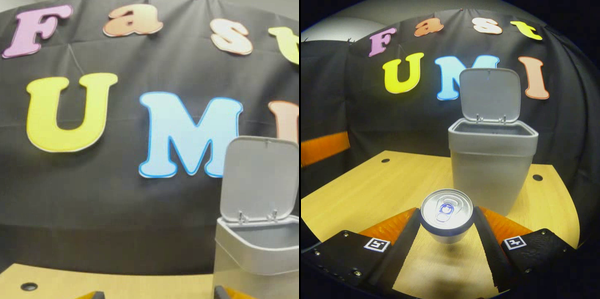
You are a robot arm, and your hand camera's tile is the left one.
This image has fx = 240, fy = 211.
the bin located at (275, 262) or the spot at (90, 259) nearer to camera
The bin located at (275, 262).

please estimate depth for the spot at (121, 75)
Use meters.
Around 0.874 meters.

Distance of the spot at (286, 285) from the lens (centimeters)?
Around 30.1 centimeters.

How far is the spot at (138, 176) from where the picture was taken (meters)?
Around 0.809 meters.

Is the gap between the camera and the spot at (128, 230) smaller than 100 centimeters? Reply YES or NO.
YES.

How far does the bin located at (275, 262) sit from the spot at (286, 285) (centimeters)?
Around 7.6 centimeters.

